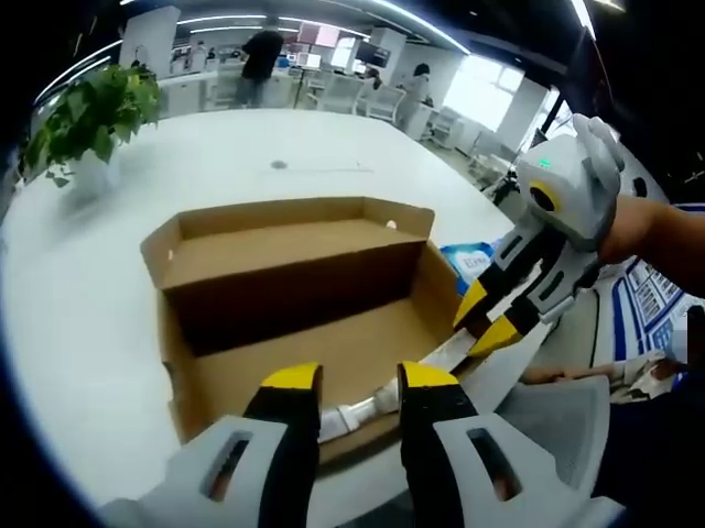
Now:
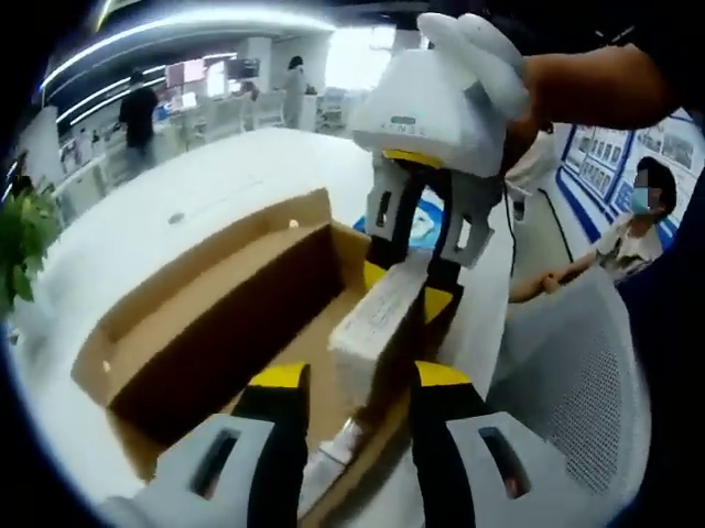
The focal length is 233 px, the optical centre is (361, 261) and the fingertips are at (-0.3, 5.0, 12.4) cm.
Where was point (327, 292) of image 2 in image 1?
[392, 294]
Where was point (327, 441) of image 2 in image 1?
[346, 405]
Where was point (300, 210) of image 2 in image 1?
[403, 217]
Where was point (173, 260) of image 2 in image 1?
[265, 201]
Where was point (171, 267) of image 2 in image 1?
[261, 206]
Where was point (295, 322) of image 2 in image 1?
[349, 308]
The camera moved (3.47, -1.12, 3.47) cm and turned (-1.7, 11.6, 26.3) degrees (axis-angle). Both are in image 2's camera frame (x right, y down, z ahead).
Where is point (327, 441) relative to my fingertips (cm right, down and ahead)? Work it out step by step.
In image 1: (346, 405)
Lens distortion: too large to triangulate
Depth by eye ~ 14.1 cm
Right of the camera ~ -2.6 cm
Down from the camera ~ 14.2 cm
Offset = (right, down, depth) - fingertips = (-2.6, 14.2, 14.1) - (-0.3, 5.0, 12.4) = (-2.3, 9.2, 1.7) cm
If I closed now, would that point be between the fingertips? no
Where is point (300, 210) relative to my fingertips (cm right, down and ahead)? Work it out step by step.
In image 1: (403, 217)
Lens distortion: too large to triangulate
Depth by eye ~ 28.0 cm
Right of the camera ~ -7.6 cm
Down from the camera ~ -6.4 cm
Offset = (right, down, depth) - fingertips = (-7.6, -6.4, 28.0) - (-0.3, 5.0, 12.4) = (-7.3, -11.4, 15.6) cm
If I closed now, would that point be between the fingertips? no
